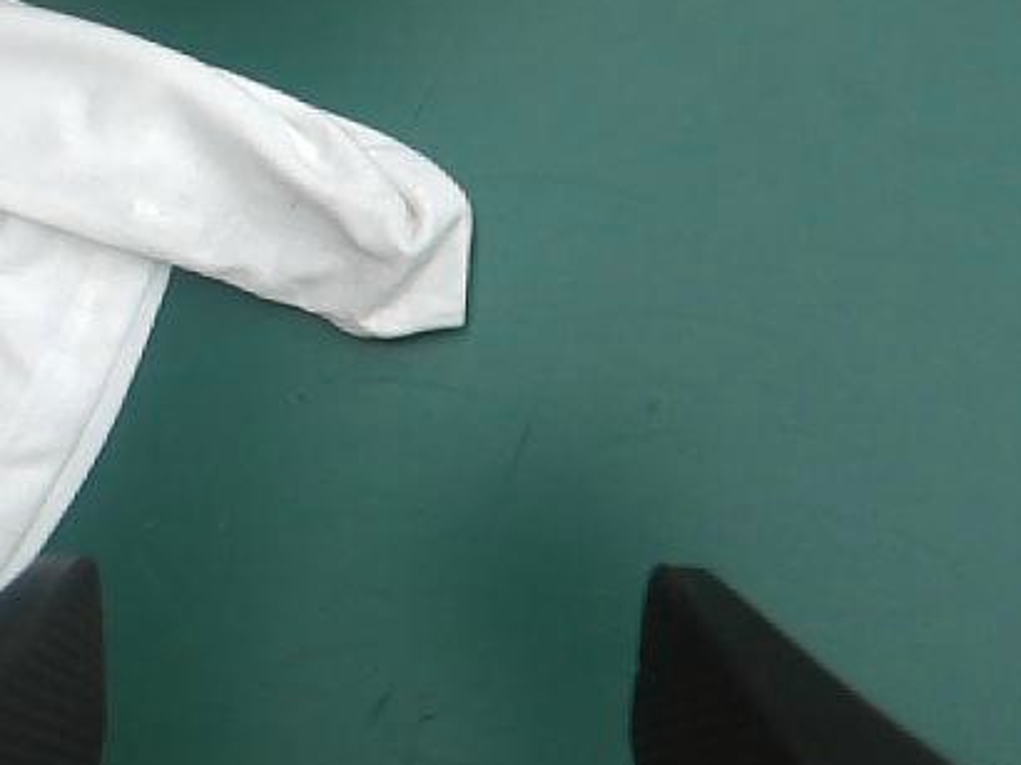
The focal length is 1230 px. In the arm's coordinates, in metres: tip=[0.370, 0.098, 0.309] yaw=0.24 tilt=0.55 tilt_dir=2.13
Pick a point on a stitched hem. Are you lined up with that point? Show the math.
Stitched hem: at (21, 459)
Where the gripper would land: (507, 570)
Offset right in the picture ≈ -0.144 m
Offset up in the picture ≈ 0.028 m
Picture right, in the arm's axes = (cos(yaw), sin(yaw)) = (cos(0.24), sin(0.24)) = (0.971, 0.238)
Picture up, in the arm's axes = (-sin(yaw), cos(yaw)) = (-0.238, 0.971)
Move = offset right × picture right + offset up × picture up = -0.144 × (0.971, 0.238) + 0.028 × (-0.238, 0.971) = (-0.146, -0.007) m
Goal = tip + move = (0.370, 0.098) + (-0.146, -0.007) = (0.224, 0.091) m
Distance to move = √((-0.146)² + (-0.007)²) = 0.146 m
Lined up (within 0.02 m)? 0.146 ≥ 0.02, so no
